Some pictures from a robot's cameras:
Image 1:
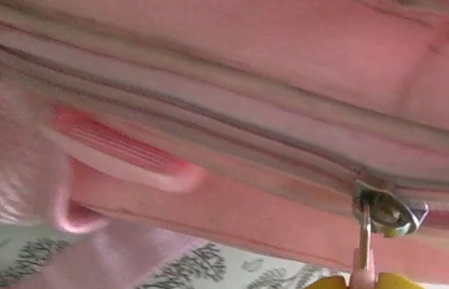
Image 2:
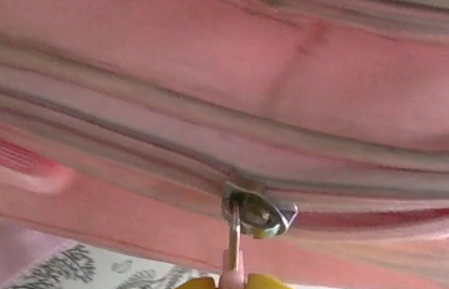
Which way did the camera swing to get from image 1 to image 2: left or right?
right
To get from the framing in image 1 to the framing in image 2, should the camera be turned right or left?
right
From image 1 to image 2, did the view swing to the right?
yes
